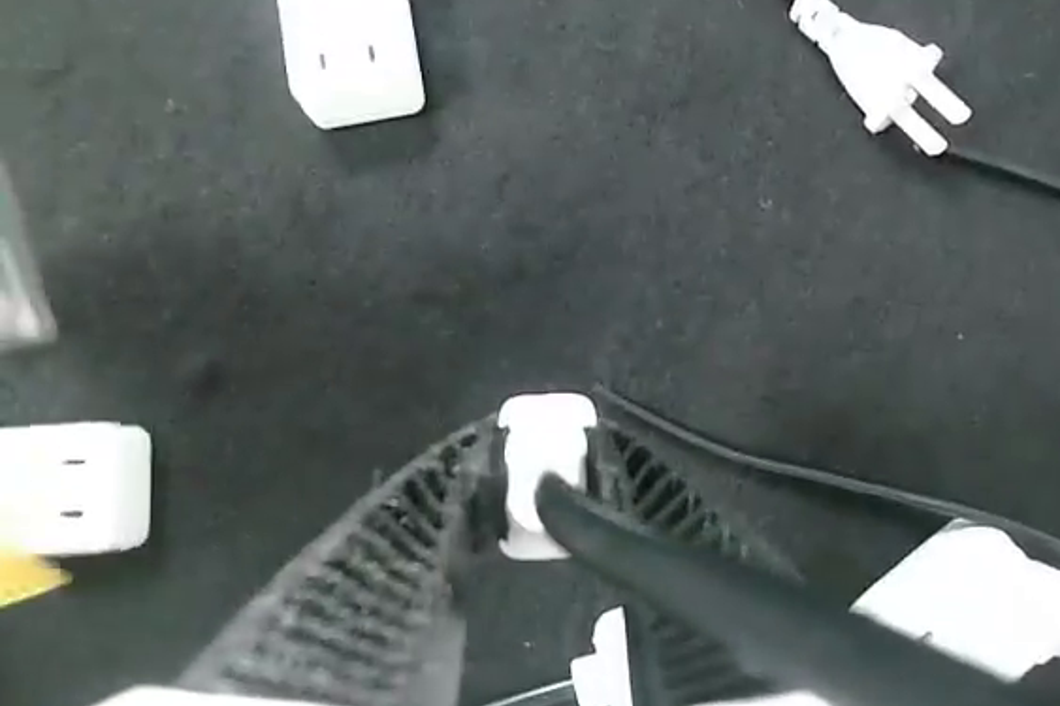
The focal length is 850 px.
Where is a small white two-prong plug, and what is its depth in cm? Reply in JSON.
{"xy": [545, 441], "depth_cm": 12.7}
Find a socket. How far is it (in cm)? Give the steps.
Position in the image: (64, 490)
Opposite edges: (76, 422), (76, 556)
Size in pixels = 556 - 422 = 134 px
True size ~ 3.1 cm
Distance = focal length * true size / size in pixels = 850 * 3.1 / 134 = 19.7 cm
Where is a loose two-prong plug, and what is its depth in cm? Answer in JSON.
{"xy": [882, 70], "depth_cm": 21.1}
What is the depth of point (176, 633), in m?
0.21
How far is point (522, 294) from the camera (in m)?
0.22
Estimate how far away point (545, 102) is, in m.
0.22
